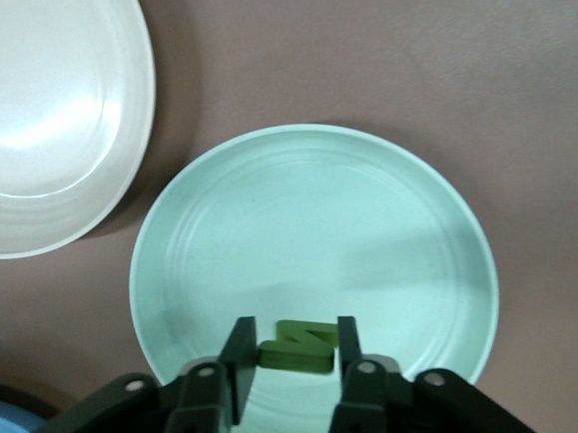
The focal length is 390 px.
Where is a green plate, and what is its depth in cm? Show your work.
Location: (302, 222)
Endpoints: (134, 254), (490, 253)
Size in pixels = √((490 − 134)² + (254 − 253)²) = 356 px
Actual size ≈ 18.7 cm
Depth = focal length × actual size / size in pixels = 390 × 18.7 / 356 = 20.5 cm
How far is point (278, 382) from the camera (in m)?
0.241
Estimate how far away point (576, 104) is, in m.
0.203
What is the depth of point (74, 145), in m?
0.218
